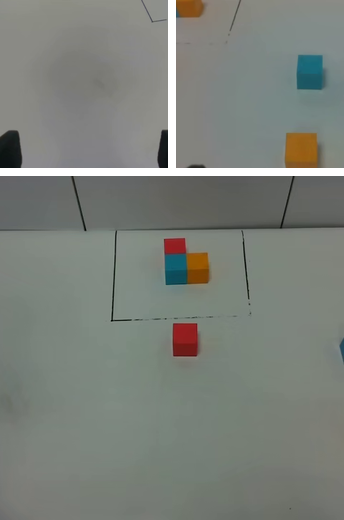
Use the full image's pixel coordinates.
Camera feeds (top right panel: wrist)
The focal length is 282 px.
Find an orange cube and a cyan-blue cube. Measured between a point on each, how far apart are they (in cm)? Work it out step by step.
Orange cube: pixel (301, 152), depth ~ 31.9 cm
Cyan-blue cube: pixel (309, 72), depth ~ 38.7 cm
Difference across the image ~ 9.9 cm
Depth difference = 38.7 - 31.9 = 6.8 cm
Total distance = sqrt(difference across the image**2 + depth difference**2) = sqrt(9.9**2 + 6.8**2) = 12.0 cm
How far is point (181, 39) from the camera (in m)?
0.473
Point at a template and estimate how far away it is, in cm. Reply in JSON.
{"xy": [179, 3], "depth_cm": 48.2}
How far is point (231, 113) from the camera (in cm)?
38.5
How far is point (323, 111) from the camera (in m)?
0.391
